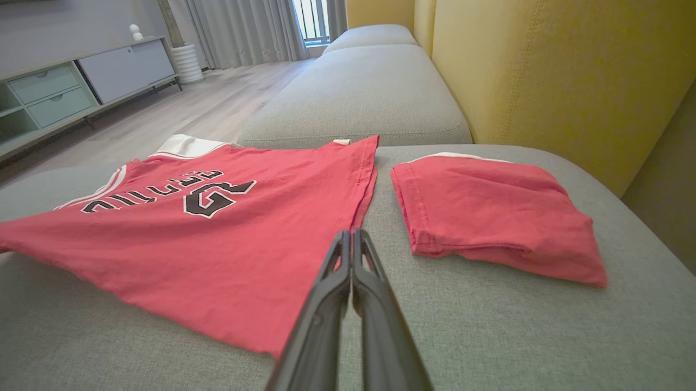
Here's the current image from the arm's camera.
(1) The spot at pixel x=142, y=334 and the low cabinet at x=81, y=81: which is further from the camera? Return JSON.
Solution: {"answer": "low cabinet at x=81, y=81"}
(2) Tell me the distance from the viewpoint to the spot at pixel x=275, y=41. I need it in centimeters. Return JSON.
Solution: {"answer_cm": 330.5}
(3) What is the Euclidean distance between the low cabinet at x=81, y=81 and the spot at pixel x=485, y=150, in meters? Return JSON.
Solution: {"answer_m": 2.639}
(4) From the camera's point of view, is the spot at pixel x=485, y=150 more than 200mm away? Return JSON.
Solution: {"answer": true}
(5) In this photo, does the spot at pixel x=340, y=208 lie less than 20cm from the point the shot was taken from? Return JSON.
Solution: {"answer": false}
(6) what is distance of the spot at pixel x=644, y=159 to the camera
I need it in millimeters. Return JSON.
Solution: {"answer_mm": 476}
